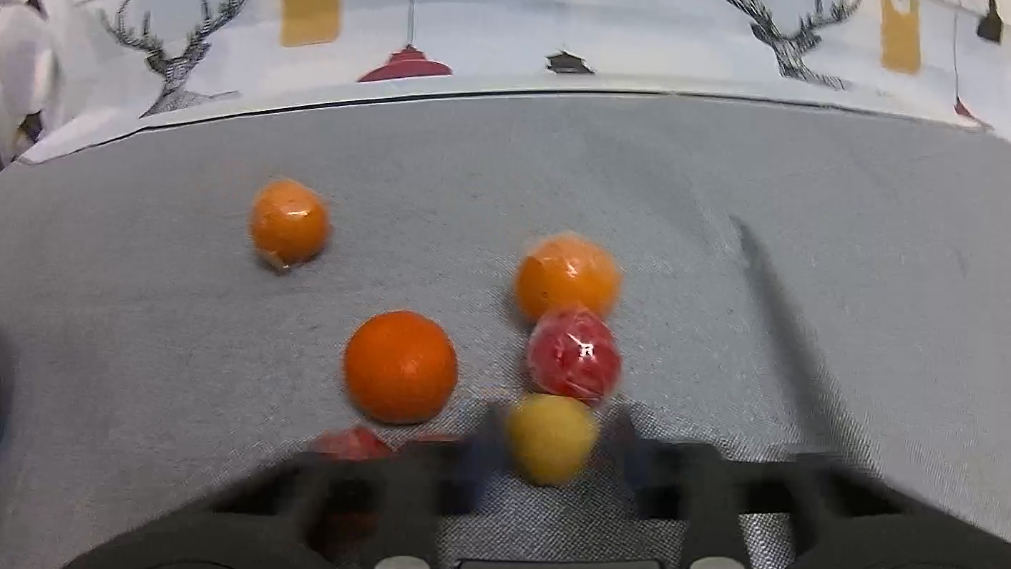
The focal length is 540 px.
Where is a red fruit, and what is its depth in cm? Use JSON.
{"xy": [572, 354], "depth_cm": 16.1}
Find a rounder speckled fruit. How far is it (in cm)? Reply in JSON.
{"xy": [552, 431], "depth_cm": 13.1}
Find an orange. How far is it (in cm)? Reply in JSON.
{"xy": [401, 371], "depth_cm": 15.1}
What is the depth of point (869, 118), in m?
0.40
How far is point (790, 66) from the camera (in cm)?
46.4
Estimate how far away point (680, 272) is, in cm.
22.4
